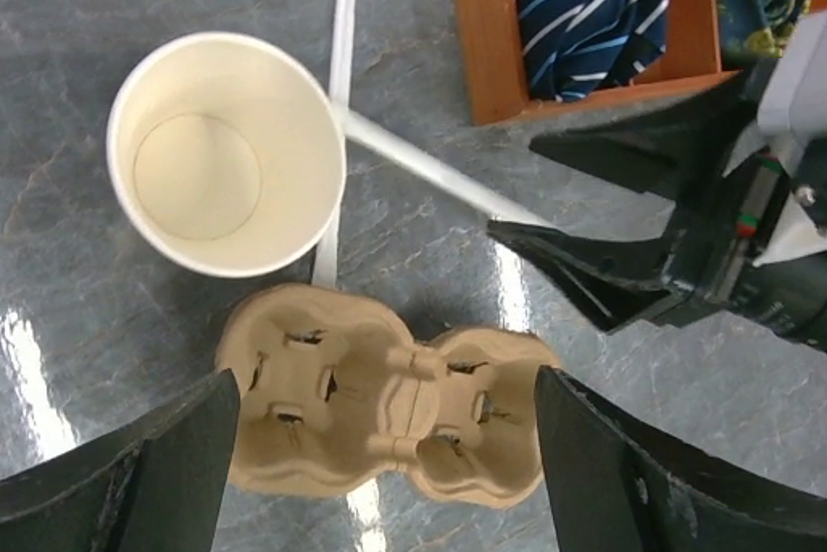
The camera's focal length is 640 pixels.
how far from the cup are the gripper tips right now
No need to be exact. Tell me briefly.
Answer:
Looks like 0.21 meters.
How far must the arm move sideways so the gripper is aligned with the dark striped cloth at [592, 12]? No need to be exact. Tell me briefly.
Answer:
Roughly 0.11 meters right for the dark striped cloth at [592, 12].
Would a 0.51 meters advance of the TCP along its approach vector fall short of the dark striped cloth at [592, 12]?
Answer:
no
